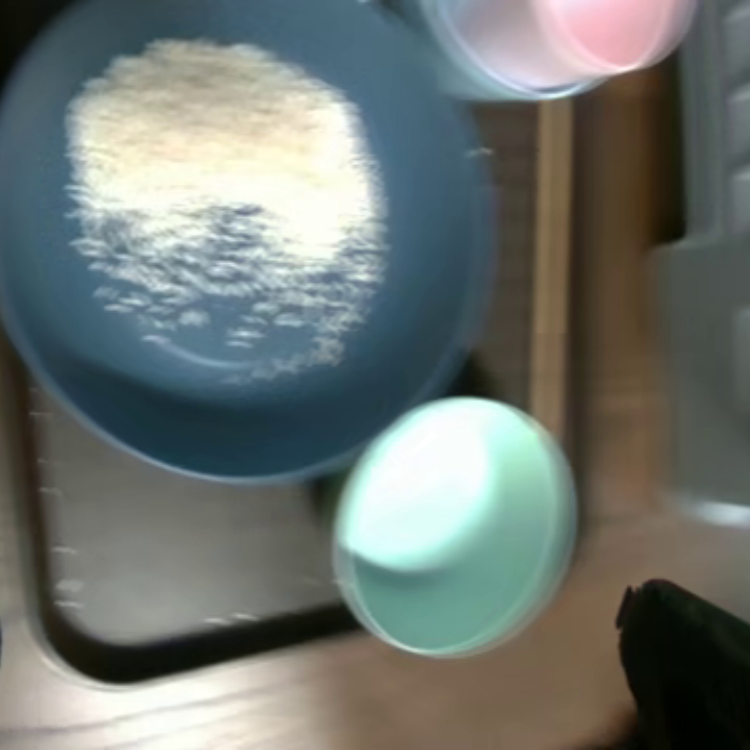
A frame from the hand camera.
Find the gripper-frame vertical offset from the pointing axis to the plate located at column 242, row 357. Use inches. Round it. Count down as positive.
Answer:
2
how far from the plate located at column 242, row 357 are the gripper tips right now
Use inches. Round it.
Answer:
9
